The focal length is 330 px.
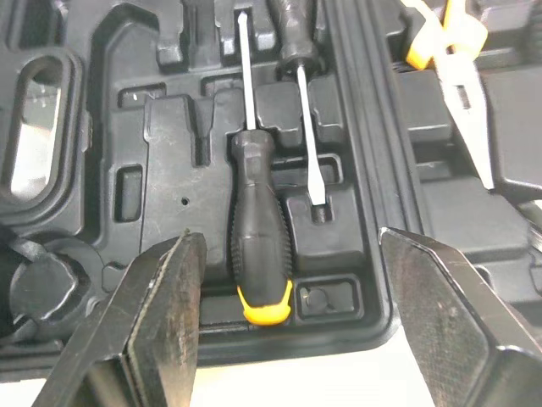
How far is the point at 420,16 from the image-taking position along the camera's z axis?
0.160m

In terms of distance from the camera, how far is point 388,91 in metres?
0.152

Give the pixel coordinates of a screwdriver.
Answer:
(258, 246)

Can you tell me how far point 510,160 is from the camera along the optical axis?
137 millimetres

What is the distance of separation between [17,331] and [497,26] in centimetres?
26.8

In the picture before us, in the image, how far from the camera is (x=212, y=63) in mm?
186

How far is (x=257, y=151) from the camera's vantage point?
0.153 metres

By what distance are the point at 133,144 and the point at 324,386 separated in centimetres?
15.0

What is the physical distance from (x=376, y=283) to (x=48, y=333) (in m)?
0.146

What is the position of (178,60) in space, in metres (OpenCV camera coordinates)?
(-0.051, -0.079, 0.181)

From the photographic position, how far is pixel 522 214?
0.437ft

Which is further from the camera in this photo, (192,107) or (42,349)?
(192,107)

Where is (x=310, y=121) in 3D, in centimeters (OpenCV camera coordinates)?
(1.9, -4.0, 15.9)

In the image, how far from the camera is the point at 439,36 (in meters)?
0.156

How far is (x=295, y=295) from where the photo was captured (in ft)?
0.475

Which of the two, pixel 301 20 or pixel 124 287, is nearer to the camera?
pixel 124 287

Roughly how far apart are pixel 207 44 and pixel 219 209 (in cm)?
10.2

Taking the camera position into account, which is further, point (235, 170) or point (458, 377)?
point (235, 170)
